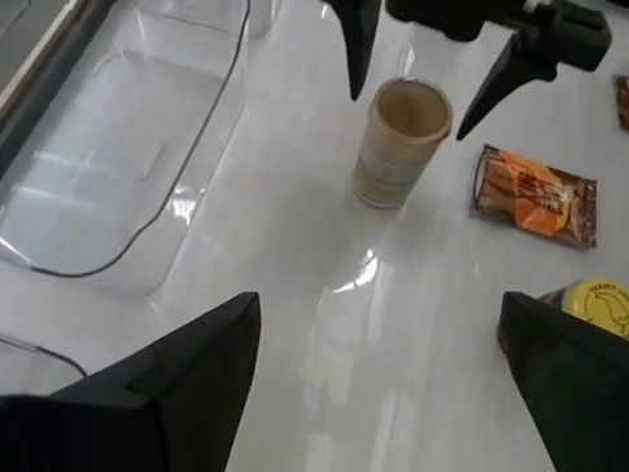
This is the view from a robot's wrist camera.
the yellow-lidded jar at (x=595, y=299) depth (from camera) (centimetres):
26.8
width of the tan-lidded jar at (x=409, y=122) (centimetres):
5.2
camera range to the tan-lidded jar at (x=409, y=122) (centimetres):
32.5
